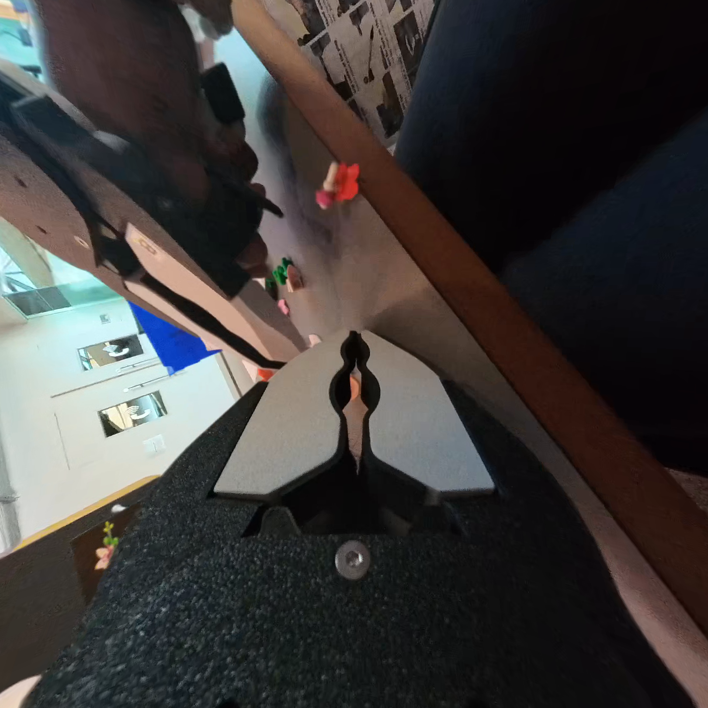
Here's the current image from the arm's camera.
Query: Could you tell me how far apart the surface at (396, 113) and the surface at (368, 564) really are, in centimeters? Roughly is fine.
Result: 69
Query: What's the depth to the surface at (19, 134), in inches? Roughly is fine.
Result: 3
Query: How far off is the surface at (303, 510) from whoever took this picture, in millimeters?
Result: 69
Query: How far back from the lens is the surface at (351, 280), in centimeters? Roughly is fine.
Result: 14
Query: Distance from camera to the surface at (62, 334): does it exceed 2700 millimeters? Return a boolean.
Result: true
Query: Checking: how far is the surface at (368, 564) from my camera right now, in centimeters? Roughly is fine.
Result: 5
